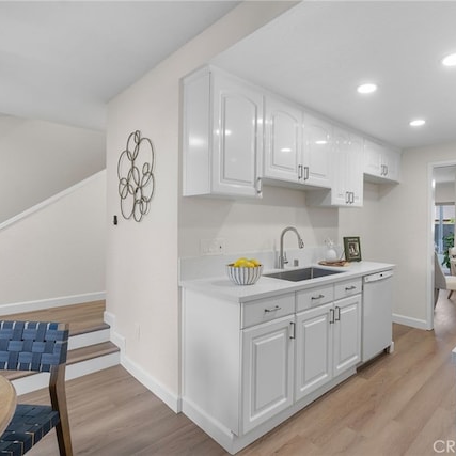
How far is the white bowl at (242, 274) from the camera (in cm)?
205.3
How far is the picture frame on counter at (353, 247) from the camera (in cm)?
348.4
